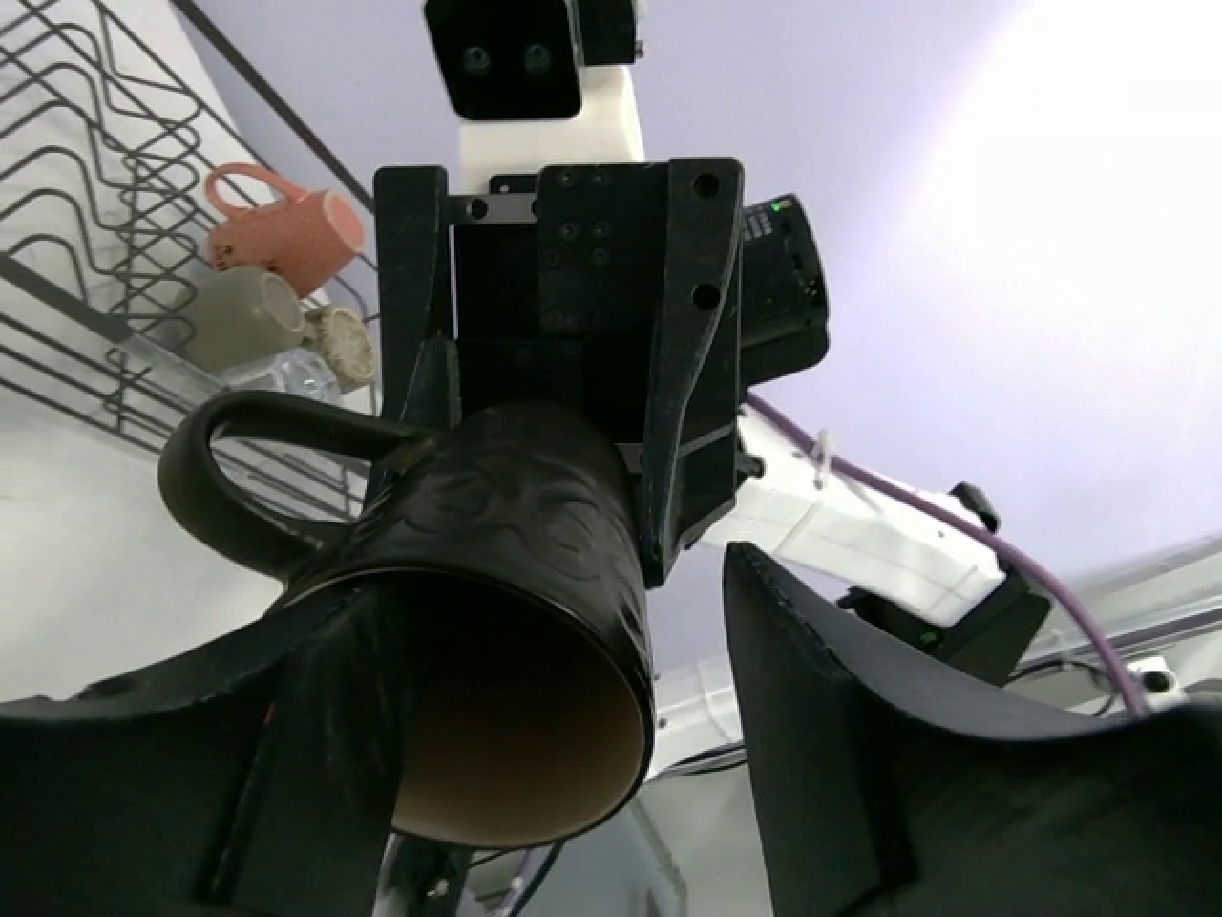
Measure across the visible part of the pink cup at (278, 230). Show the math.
Physical size ≈ 9.7 cm
Opposite edges: (219, 211), (356, 255)
Size in pixels = √((356 - 219)² + (255 - 211)²) = 144 px
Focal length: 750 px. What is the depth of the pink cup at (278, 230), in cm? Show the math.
Depth = focal length × physical size / size in pixels = 750 × 9.7 / 144 = 50.5 cm
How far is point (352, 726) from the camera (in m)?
0.104
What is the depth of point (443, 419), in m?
0.207
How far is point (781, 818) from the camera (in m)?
0.105
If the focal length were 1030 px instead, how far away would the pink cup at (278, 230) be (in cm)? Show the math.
Depth = focal length × physical size / size in pixels = 1030 × 9.7 / 144 = 69.4 cm
